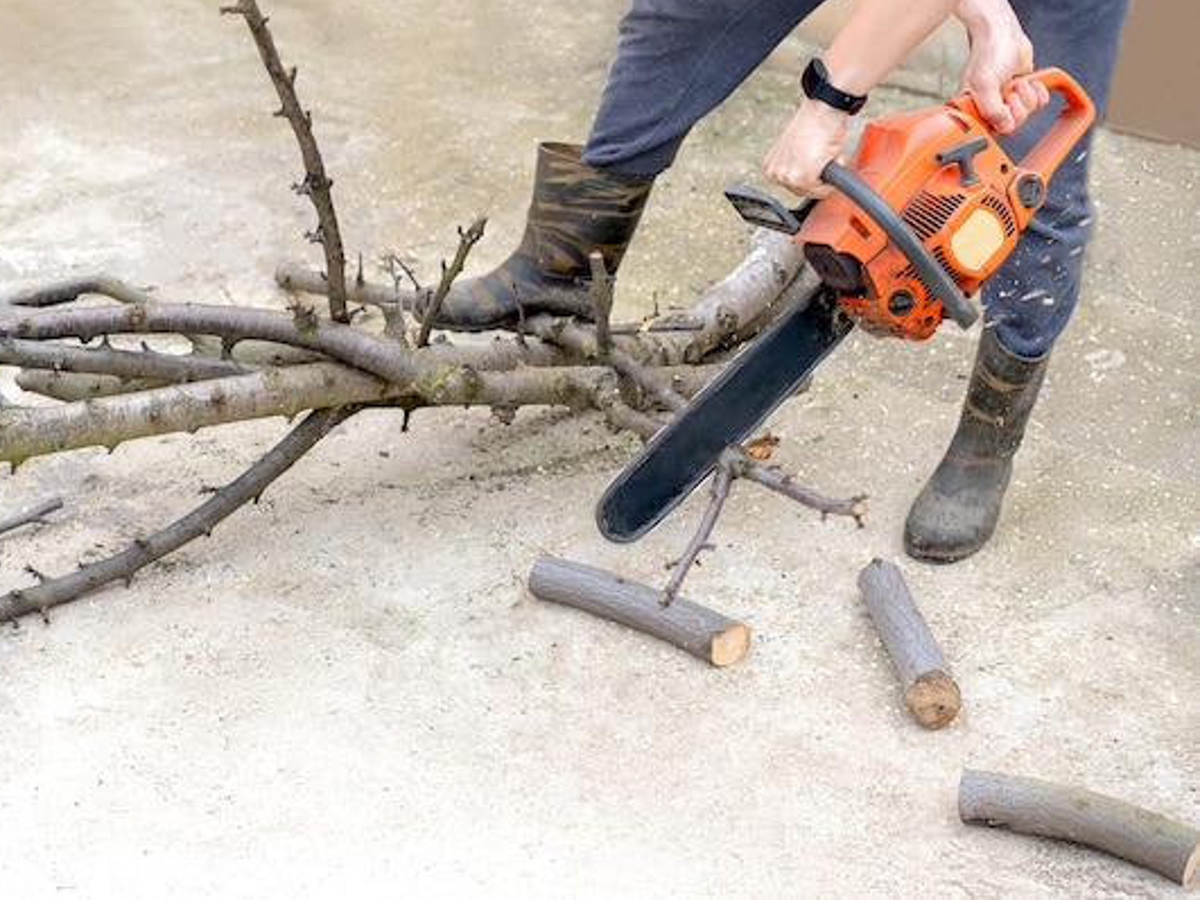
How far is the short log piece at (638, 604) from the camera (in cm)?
242.0
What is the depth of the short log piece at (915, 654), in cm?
232.8
